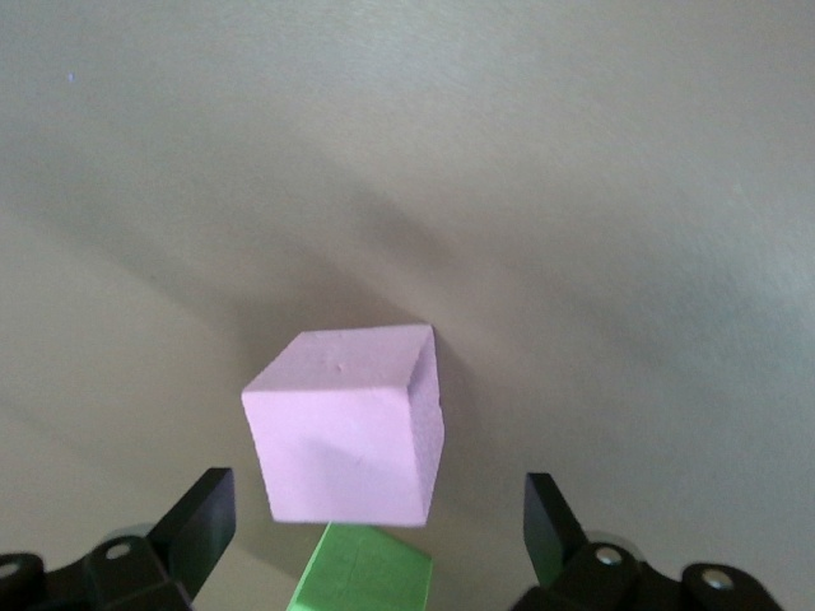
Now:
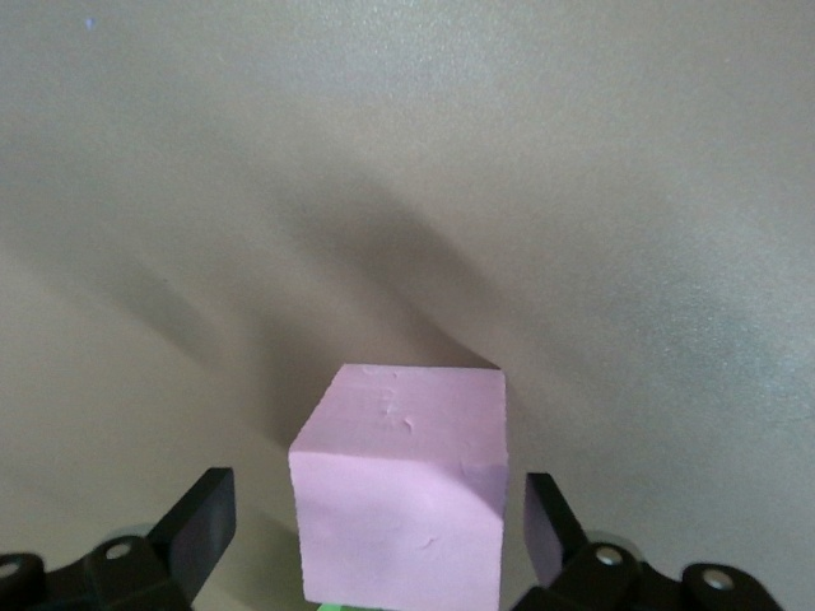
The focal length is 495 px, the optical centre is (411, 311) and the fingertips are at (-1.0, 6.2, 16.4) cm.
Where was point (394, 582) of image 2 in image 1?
[338, 495]
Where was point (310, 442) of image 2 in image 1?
[258, 385]
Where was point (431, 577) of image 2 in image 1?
[366, 489]
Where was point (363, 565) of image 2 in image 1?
[313, 484]
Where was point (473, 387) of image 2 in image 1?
[400, 338]
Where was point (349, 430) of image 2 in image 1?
[291, 376]
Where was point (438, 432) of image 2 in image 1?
[361, 370]
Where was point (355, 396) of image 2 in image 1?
[304, 353]
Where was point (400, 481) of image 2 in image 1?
[328, 409]
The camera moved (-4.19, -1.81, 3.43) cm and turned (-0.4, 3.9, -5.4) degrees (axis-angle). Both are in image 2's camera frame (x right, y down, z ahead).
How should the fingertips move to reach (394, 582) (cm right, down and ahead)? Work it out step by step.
Same point in image 1: (338, 495)
Lens distortion: small
With the camera's turn undone = (338, 495) rotated by (0.4, -3.9, 5.4) degrees = (286, 484)
Shift in x = 286 - 394 = -108 px
Pixels from centre = 286 - 411 = -125 px
Depth = (focal length * move right - pixels from centre * move ahead) / shift = (495 * (-4.19) - (-125) * 3.43) / (-108) = (-2074.05 - (-428.75)) / (-108) = -1645.3 / (-108) = 15.2 cm
Right of the camera = (x - centre x) * depth / focal length = (394 - 411) * 15.2 / 495 = -0.5 cm
Down from the camera = (y - centre y) * depth / focal length = (582 - 311) * 15.2 / 495 = 8.3 cm
Offset = (right, down, depth) - fingertips = (-0.5, 8.3, 15.2) - (-1.0, 6.2, 16.4) = (0.5, 2.1, -1.2) cm
Would closing now pinch that exact spot? no
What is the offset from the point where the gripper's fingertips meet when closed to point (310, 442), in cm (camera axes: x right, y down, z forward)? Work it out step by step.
Same point in image 1: (258, 385)
Lens distortion: small
With the camera's turn undone = (258, 385) rotated by (0.4, -3.9, 5.4) degrees = (214, 367)
Shift in x = 214 - 310 = -96 px
Pixels from centre = 214 - 411 = -197 px
Depth = (focal length * move right - pixels from centre * move ahead) / shift = (495 * (-4.19) - (-197) * 3.43) / (-96) = (-2074.05 - (-675.71)) / (-96) = -1398.34 / (-96) = 14.6 cm
Right of the camera = (x - centre x) * depth / focal length = (310 - 411) * 14.6 / 495 = -3.0 cm
Down from the camera = (y - centre y) * depth / focal length = (442 - 311) * 14.6 / 495 = 3.9 cm
Offset = (right, down, depth) - fingertips = (-3.0, 3.9, 14.6) - (-1.0, 6.2, 16.4) = (-2.0, -2.3, -1.8) cm
Would closing now pinch that exact spot? no
